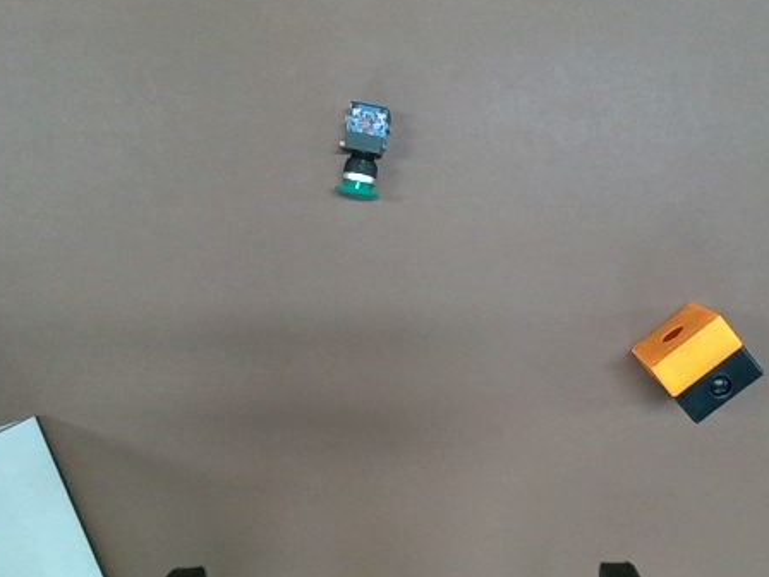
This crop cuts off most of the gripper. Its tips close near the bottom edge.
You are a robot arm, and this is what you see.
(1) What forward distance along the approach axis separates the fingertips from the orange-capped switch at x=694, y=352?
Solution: Measured along the approach axis, the fingertips are short of the orange-capped switch at x=694, y=352 by 39.2 centimeters.
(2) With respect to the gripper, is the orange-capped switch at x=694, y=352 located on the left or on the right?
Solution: Measured against the claw, the orange-capped switch at x=694, y=352 lies right.
